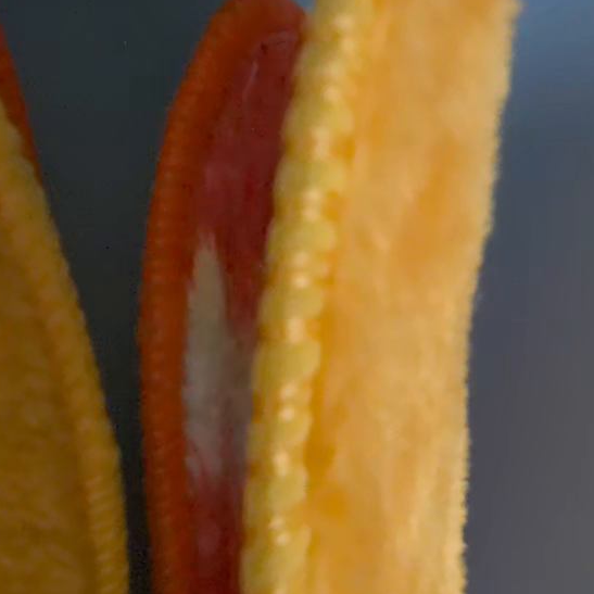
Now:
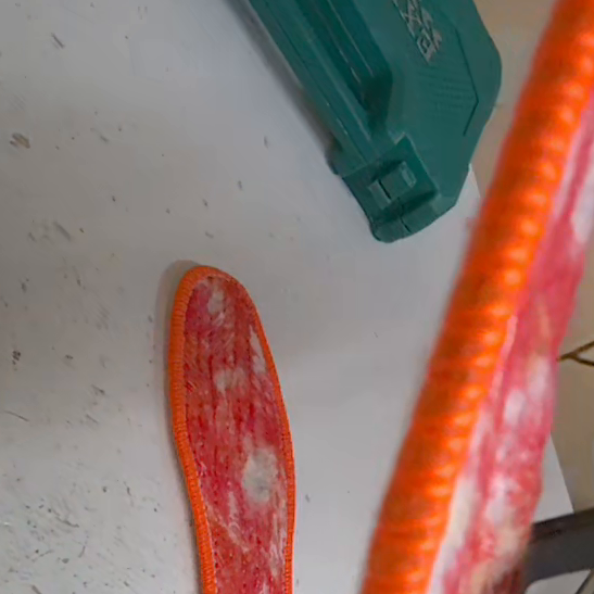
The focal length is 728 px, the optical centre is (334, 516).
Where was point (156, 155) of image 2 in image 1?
out of view
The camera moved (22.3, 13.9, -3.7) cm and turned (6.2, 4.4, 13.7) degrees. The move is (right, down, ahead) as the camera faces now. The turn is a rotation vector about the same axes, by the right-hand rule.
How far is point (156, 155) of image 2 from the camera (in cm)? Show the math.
Match in image 1: out of view, so can't triangulate
Depth by eye ~ 35.6 cm
